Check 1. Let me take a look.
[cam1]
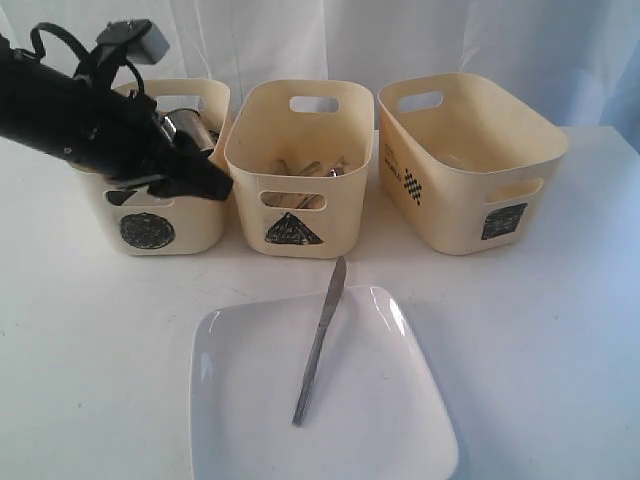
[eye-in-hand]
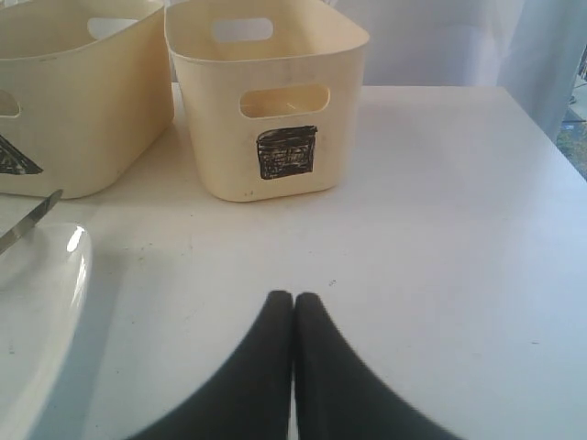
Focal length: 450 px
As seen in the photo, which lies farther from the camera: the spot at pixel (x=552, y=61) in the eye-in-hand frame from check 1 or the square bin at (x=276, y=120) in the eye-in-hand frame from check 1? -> the spot at pixel (x=552, y=61) in the eye-in-hand frame from check 1
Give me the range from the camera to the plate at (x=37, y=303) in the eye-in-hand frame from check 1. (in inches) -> 13.6 inches
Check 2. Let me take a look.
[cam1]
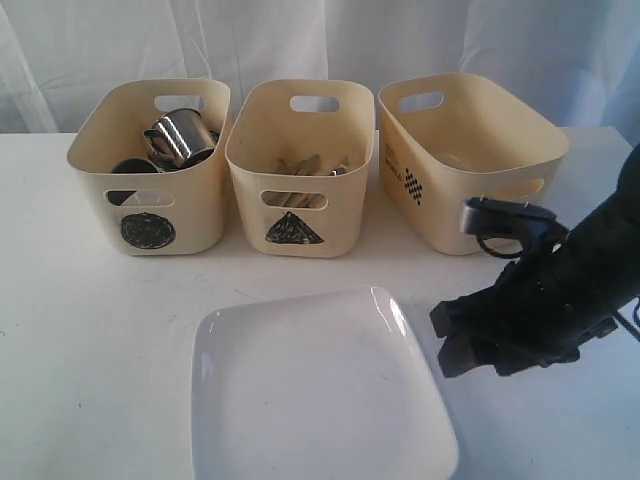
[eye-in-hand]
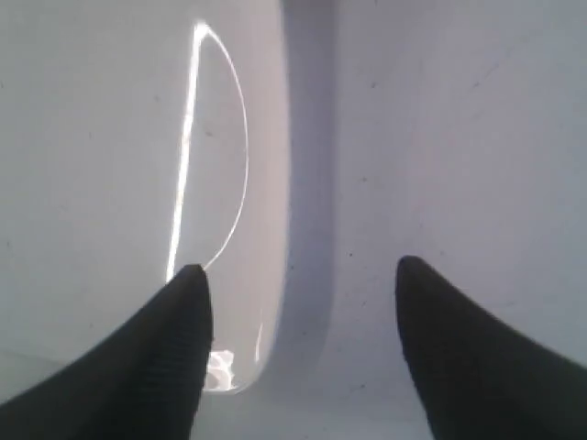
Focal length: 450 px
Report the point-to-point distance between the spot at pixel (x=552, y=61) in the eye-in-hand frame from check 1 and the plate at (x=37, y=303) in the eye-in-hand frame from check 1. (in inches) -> 30.0 inches
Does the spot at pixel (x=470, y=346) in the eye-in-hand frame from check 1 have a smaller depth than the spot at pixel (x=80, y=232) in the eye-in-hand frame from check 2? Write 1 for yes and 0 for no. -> 0
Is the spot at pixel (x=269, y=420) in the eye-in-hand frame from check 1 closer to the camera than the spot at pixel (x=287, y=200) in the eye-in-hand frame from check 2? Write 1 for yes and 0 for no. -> 1
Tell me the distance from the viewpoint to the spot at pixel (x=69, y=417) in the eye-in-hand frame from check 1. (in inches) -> 10.9 inches
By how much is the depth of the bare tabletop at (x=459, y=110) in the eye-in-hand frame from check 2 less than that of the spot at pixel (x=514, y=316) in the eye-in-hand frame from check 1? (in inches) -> 5.8 inches
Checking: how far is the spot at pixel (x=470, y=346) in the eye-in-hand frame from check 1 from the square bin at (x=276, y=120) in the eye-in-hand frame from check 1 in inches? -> 9.2 inches
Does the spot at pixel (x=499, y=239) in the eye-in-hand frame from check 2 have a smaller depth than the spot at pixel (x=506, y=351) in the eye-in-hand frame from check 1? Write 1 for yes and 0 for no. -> 1
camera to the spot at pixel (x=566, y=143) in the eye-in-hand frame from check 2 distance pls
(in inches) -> 6.8 inches
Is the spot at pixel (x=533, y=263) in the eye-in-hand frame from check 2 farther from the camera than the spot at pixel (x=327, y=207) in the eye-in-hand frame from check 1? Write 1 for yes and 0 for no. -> 0
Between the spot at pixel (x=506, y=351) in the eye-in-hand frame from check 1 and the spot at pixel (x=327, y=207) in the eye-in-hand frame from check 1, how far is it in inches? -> 7.9 inches
